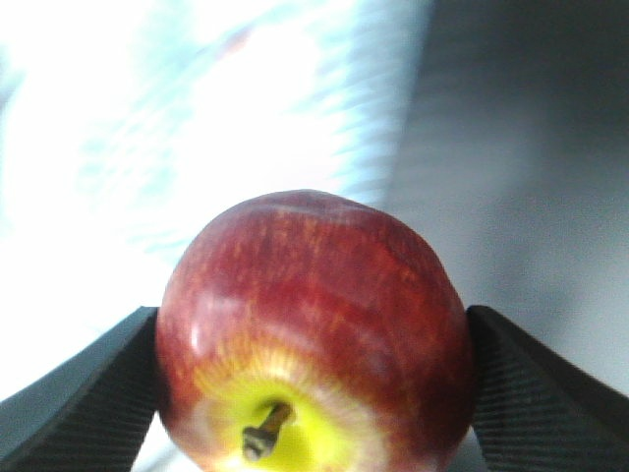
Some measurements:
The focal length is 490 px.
The segment joining the apple @ (314, 329) and the surface at (536, 355) has a length of 4.5 centimetres.
Relative to the camera, the apple @ (314, 329) sits at a depth of 8.1 centimetres.
The depth of the surface at (247, 266) is 10.3 centimetres.
